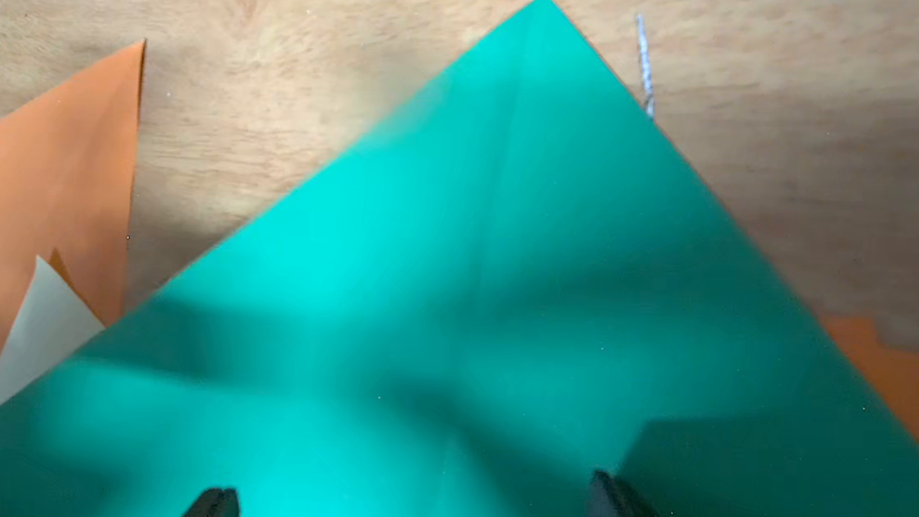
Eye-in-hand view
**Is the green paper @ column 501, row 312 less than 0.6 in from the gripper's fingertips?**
no

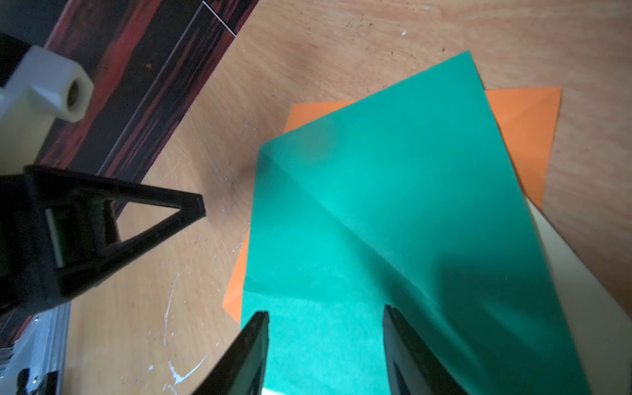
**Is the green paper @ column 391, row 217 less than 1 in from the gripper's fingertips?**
no

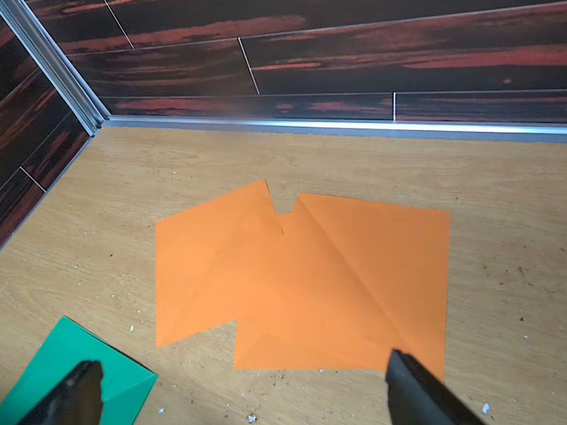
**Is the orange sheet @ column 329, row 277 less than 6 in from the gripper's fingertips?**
no

